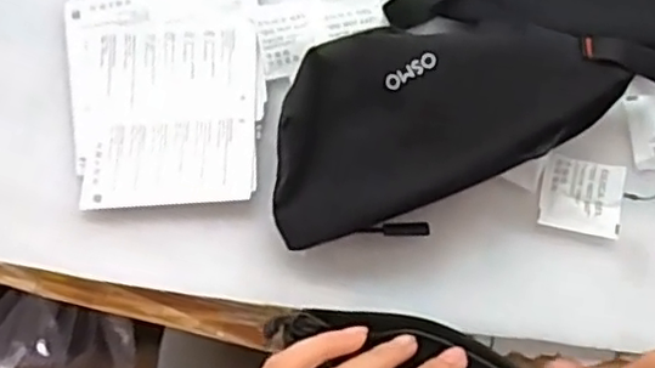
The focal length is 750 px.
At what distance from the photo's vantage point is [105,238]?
433 millimetres

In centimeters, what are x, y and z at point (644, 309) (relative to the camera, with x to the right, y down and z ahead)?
(15.9, 6.4, 36.2)

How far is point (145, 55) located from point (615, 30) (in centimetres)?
26.1

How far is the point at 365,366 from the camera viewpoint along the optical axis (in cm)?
31.5

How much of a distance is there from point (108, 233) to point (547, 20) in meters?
0.264

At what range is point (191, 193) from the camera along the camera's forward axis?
0.413m

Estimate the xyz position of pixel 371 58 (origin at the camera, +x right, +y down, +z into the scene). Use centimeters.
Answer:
(2.2, -6.0, 35.5)

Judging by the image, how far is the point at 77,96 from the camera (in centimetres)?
44.3

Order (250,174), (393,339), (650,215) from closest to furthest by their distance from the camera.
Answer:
(393,339), (650,215), (250,174)

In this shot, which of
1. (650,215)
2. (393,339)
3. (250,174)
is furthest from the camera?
(250,174)

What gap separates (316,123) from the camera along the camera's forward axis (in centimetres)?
37.1

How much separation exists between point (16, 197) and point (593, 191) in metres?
0.313

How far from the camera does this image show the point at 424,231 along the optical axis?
385mm

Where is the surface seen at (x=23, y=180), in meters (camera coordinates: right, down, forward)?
(-0.162, -0.004, 0.445)

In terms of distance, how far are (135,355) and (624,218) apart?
0.482 meters

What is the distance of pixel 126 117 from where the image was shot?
1.418 ft

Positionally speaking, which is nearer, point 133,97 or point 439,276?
point 439,276

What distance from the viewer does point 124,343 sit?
0.705m

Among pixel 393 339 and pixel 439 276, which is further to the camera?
pixel 439 276

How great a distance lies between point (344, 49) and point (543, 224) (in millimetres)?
135

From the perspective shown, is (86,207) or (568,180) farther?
(86,207)

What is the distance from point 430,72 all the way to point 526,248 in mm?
106

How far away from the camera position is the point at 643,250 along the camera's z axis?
14.37 inches
